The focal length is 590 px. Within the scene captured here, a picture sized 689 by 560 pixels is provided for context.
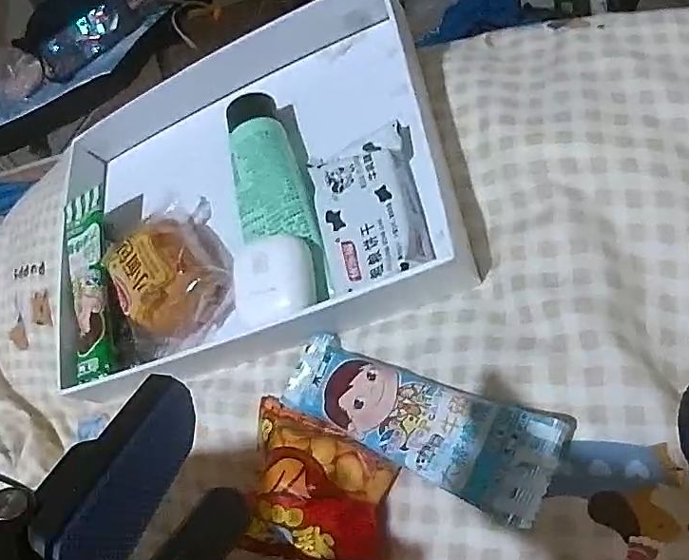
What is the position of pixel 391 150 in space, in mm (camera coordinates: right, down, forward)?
(23, -66, 294)

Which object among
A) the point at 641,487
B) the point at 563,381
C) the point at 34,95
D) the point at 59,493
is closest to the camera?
the point at 59,493

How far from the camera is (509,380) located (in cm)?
22.2

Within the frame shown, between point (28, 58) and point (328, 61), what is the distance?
0.753 metres

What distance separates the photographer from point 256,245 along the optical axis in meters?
0.295

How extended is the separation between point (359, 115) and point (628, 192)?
6.37 inches

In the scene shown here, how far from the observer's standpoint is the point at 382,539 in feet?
0.784

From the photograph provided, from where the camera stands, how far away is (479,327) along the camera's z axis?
0.805 ft

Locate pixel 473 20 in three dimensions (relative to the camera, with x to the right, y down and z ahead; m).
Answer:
(0.292, -0.605, 1.250)

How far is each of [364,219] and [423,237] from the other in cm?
3.0

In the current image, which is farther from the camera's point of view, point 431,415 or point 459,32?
point 459,32

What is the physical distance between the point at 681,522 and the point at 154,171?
14.96 inches

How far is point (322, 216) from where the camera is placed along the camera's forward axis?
0.300 m

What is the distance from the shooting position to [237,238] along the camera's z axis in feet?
1.135

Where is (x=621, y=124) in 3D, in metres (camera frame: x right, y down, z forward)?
(0.129, -0.072, 0.246)

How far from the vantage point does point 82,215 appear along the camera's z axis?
1.231ft

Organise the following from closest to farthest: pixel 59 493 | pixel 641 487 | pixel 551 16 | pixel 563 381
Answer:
pixel 59 493, pixel 641 487, pixel 563 381, pixel 551 16

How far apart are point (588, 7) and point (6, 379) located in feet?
4.076

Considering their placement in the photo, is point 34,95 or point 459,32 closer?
point 34,95

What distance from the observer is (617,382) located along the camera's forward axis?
0.198 m

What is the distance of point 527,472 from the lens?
19.5 cm

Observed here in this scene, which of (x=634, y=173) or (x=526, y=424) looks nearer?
(x=526, y=424)

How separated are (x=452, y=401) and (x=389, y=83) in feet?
0.635
